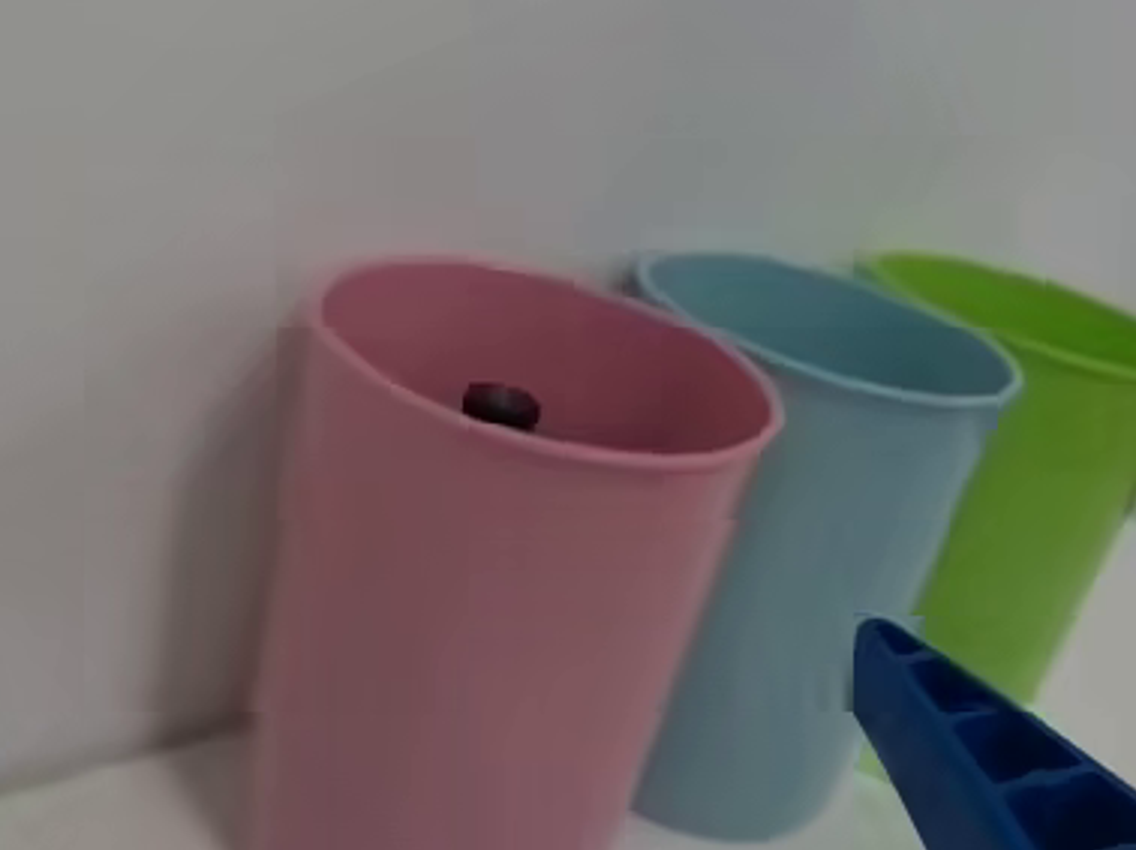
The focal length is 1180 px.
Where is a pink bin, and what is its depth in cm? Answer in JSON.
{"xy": [464, 683], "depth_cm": 36.4}
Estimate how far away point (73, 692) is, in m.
0.460
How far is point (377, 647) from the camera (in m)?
0.368
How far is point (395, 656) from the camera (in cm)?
36.7
